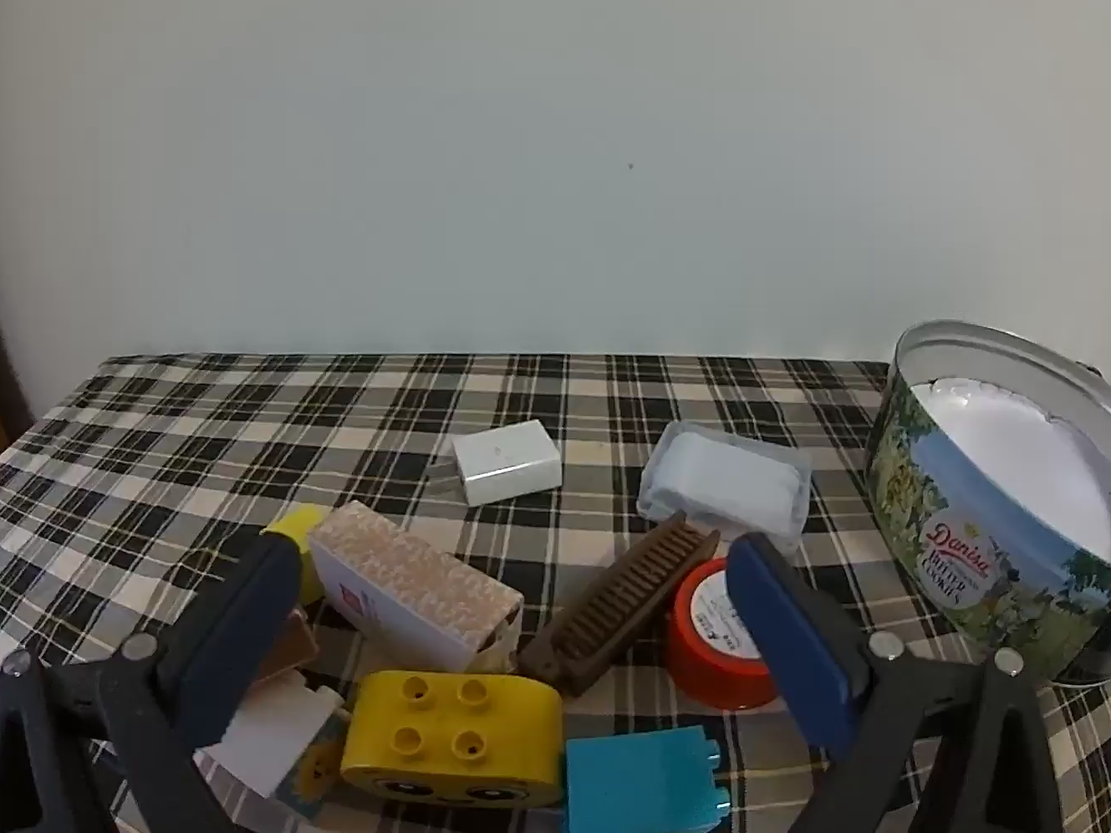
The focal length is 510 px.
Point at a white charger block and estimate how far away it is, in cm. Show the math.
Location: (508, 462)
Edge pixels: (457, 474), (559, 449)
Apparent size = sqrt((559 - 457)^2 + (474 - 449)^2) = 105 px
Physical size ≈ 5.0 cm
Depth = focal length * physical size / apparent size = 510 * 5.0 / 105 = 24.3 cm
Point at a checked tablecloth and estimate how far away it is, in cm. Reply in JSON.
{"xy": [135, 456], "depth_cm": 28.1}
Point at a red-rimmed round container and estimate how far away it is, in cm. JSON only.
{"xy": [716, 644], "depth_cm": 14.3}
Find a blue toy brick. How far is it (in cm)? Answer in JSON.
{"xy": [640, 786], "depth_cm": 9.7}
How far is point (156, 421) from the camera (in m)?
0.318
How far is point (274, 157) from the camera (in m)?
0.333
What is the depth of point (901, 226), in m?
0.297
